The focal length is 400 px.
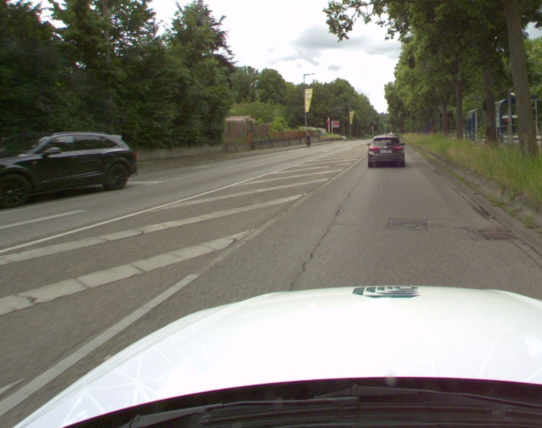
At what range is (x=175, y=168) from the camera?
21.6 metres

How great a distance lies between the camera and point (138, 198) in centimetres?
1135

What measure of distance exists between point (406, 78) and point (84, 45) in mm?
22947

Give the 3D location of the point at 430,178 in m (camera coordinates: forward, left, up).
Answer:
(12.73, -5.33, 1.05)

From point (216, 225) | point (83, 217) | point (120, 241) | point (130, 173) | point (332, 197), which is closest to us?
point (120, 241)

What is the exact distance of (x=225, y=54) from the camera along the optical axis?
1373 inches

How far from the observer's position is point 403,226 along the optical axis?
6513 millimetres

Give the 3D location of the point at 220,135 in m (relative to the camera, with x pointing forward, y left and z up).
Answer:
(33.48, 3.74, 6.23)

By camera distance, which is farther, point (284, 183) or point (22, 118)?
point (22, 118)

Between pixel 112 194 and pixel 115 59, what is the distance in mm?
10539

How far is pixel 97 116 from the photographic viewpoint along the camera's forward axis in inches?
826

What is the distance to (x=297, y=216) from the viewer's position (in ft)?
24.6

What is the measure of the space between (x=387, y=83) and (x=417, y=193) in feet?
141

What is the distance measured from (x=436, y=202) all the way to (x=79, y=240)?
21.0 ft

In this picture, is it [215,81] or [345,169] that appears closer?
[345,169]

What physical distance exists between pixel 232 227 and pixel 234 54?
32.1m

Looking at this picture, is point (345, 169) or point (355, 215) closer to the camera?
point (355, 215)

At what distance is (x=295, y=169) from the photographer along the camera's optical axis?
18066 millimetres

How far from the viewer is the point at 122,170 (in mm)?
13848

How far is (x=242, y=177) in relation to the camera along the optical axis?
624 inches

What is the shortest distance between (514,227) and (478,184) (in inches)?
173

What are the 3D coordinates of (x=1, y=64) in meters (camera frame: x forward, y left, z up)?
(15.75, 8.80, 5.17)

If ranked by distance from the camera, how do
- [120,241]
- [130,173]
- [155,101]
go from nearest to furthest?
[120,241]
[130,173]
[155,101]
